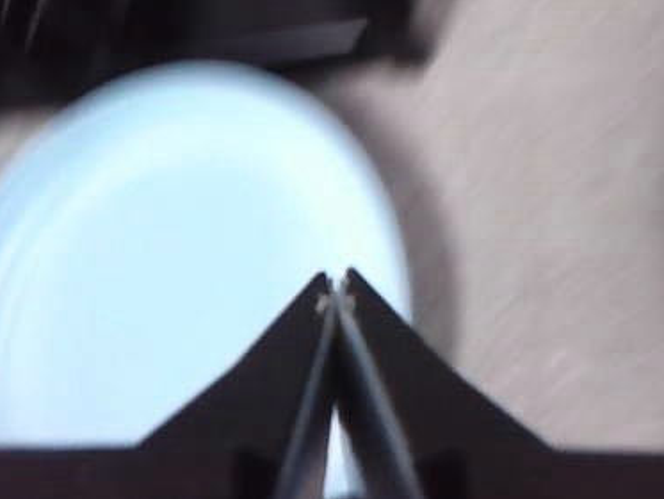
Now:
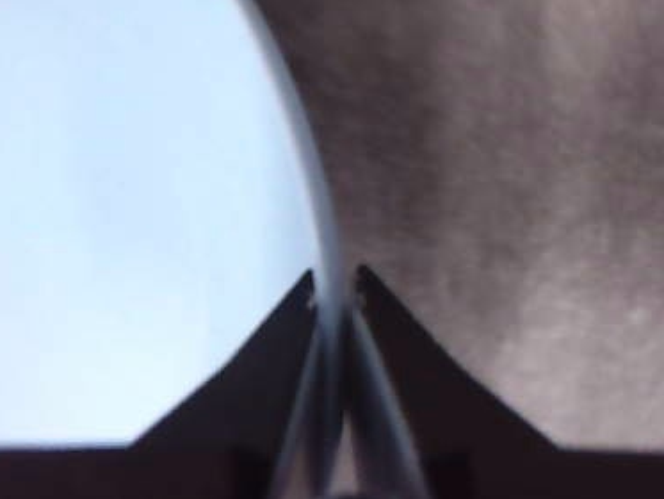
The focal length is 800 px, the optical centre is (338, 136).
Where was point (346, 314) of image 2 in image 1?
on the gripper
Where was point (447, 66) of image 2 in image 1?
[432, 214]
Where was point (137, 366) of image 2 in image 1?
hidden
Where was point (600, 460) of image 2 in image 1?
on the gripper
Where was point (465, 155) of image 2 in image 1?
[446, 270]
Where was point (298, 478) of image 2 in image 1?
on the gripper
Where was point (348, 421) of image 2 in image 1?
on the gripper
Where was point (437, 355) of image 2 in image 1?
on the gripper
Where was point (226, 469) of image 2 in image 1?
on the gripper
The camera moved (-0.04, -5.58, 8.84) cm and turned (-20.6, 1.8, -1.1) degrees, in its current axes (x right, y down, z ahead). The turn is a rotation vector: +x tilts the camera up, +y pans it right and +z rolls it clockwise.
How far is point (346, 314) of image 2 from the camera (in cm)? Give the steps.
In image 1: it moves with the camera, so can't triangulate
Depth ~ 11.3 cm
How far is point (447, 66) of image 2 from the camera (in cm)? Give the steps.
In image 1: (432, 214)
Lens distortion: small
With the camera's turn undone = (432, 214) rotated by (20.6, -1.8, 1.1) degrees = (410, -77)
Shift in y = -77 - 66 = -143 px
Pixels from centre = -77 - 136 = -213 px
Depth = (focal length * move down - pixels from centre * move ahead) / shift = (800 * (-5.58) - (-213) * 8.84) / (-143) = (-4464 - (-1882.92)) / (-143) = -2581.08 / (-143) = 18.0 cm
